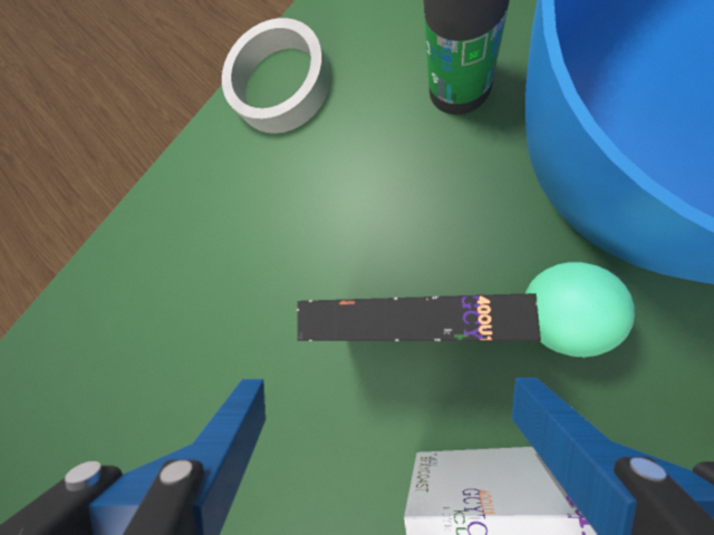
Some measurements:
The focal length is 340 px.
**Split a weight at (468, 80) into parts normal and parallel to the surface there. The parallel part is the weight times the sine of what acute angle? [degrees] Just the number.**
90

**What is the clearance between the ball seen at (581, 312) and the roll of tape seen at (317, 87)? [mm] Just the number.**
225

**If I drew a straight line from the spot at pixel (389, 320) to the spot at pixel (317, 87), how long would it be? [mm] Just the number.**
219

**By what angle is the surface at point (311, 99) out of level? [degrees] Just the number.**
89

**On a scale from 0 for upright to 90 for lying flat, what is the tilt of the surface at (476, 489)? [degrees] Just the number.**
0

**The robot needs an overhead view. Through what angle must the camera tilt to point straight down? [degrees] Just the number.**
16

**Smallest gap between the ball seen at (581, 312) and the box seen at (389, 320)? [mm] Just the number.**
7

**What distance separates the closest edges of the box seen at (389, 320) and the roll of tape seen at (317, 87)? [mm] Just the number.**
167

